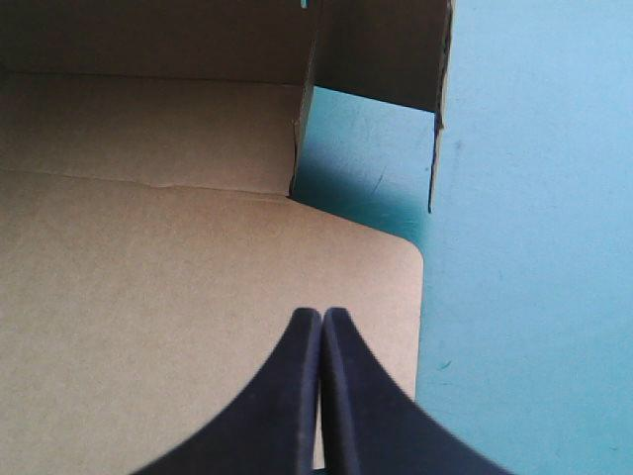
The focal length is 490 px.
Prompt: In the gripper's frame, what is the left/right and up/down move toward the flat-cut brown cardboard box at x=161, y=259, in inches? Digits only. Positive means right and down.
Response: [-4.2, 2.9]

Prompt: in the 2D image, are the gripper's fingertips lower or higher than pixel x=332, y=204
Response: lower

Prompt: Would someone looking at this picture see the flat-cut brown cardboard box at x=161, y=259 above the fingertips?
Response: yes

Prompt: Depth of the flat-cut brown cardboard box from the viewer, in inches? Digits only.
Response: 13.3

